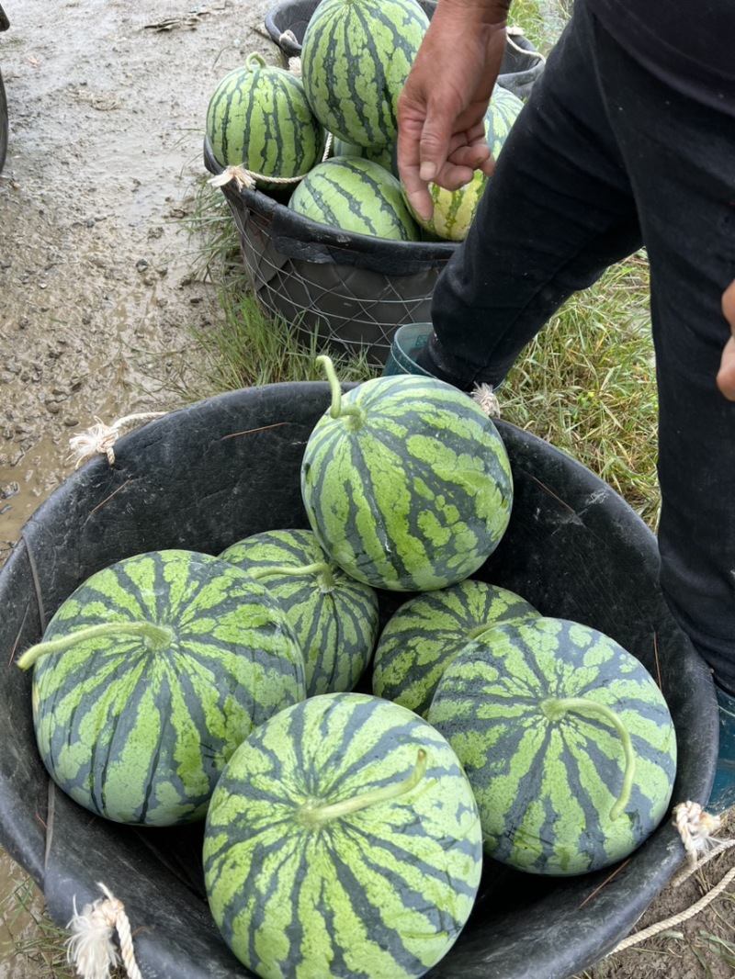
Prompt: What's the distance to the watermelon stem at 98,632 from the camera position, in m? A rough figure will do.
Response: 1.03 meters

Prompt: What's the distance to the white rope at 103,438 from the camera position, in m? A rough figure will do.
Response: 1.23 meters

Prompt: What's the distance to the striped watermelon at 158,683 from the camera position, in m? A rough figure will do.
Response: 1.06 meters

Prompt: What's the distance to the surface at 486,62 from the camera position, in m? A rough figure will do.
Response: 1.28 meters

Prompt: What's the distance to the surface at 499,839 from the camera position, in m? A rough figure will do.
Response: 1.07 meters

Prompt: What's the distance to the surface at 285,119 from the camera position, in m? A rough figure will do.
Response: 1.76 meters

